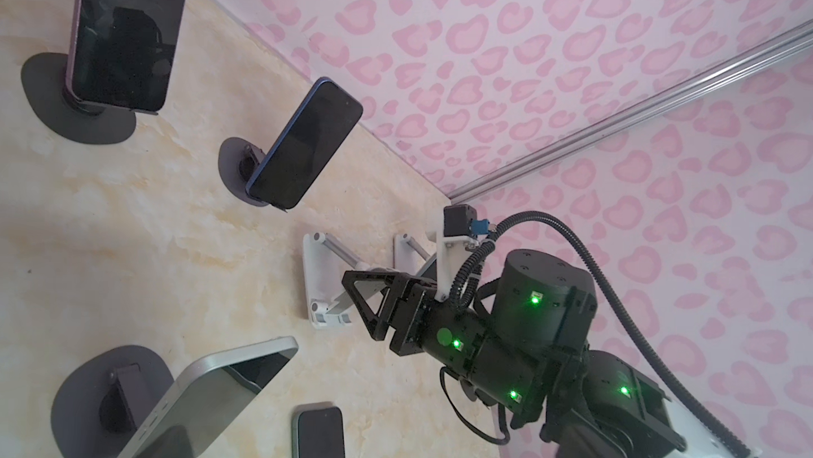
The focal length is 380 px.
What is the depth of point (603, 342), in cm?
77.8
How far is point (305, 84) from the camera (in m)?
0.633
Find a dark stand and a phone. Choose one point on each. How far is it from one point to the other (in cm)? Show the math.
Dark stand: pixel (88, 124), depth ≈ 33.8 cm
Phone: pixel (326, 119), depth ≈ 40.6 cm
Gap across the image ≈ 20.3 cm
Depth gap = 40.6 − 33.8 = 6.8 cm
Total distance = √(gap across the image² + depth gap²) = √(20.3² + 6.8²) = 21.4 cm
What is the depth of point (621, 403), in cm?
27.9
